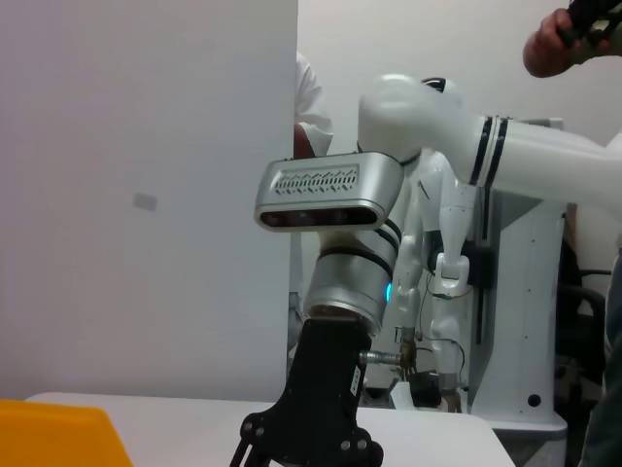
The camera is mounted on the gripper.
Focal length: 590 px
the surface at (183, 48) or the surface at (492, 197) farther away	the surface at (492, 197)
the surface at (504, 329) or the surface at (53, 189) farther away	the surface at (504, 329)
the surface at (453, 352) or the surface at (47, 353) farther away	the surface at (453, 352)
